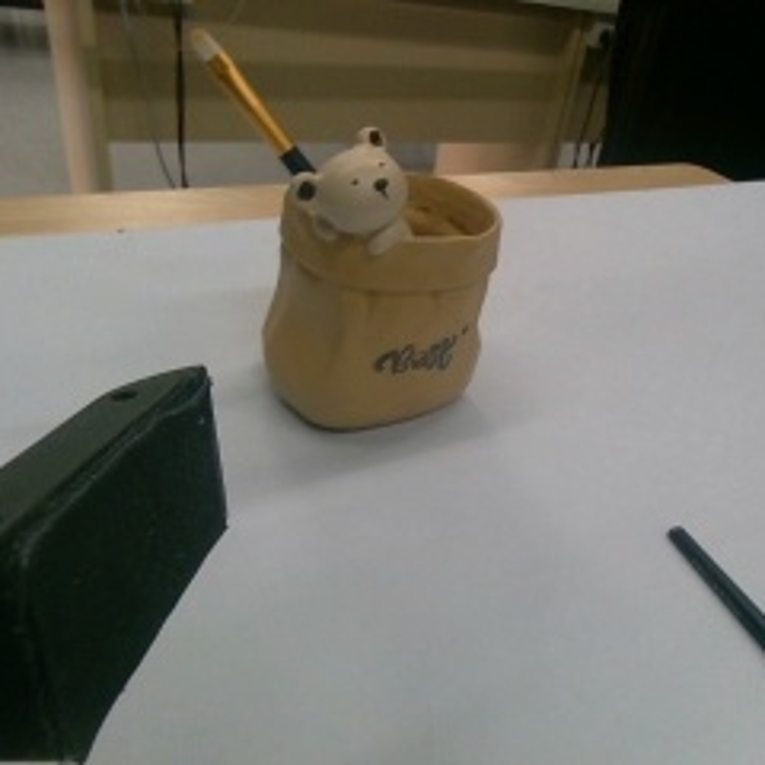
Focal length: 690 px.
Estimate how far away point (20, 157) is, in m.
2.09
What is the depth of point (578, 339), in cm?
34.7
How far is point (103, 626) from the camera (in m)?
0.07
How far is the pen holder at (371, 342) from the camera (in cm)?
24.4
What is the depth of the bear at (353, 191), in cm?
20.4
